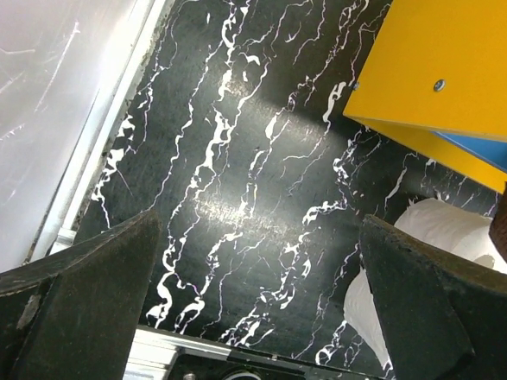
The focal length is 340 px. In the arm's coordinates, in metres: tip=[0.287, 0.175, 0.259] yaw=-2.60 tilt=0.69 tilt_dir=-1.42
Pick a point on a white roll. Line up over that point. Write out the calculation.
White roll: at (440, 233)
Where the gripper would land: (196, 142)
Error right in the picture ≈ 0.277 m
Error up in the picture ≈ -0.112 m
Picture right, in the arm's axes = (cos(yaw), sin(yaw)) = (cos(-2.60), sin(-2.60)) = (-0.857, -0.516)
Picture up, in the arm's axes = (-sin(yaw), cos(yaw)) = (0.516, -0.857)
Move = error right × picture right + error up × picture up = 0.277 × (-0.857, -0.516) + (-0.112) × (0.516, -0.857) = (-0.295, -0.047) m
Goal = tip + move = (0.287, 0.175) + (-0.295, -0.047) = (-0.008, 0.128) m
Distance to move = √((-0.295)² + (-0.047)²) = 0.299 m
Lined up to begin with (within 0.02 m)? 0.299 ≥ 0.02, so no
